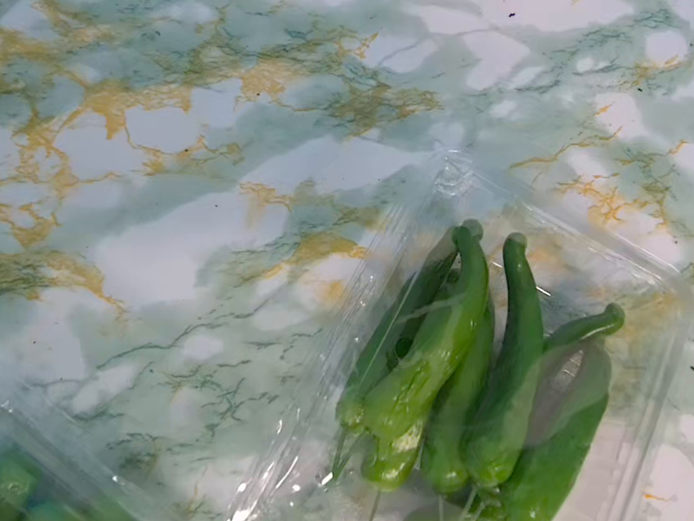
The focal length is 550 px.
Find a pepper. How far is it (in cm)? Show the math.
Position in the image: (492, 447)
Opposite edges: (486, 487), (529, 268)
Size in the image = √((529 - 486)² + (487 - 268)²) = 223 px
True size ≈ 9.1 cm
Distance from the camera = focal length · true size / size in the image = 550 · 9.1 / 223 = 22.4 cm
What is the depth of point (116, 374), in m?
0.258
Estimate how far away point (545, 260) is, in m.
0.296
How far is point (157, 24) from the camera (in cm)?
30.9
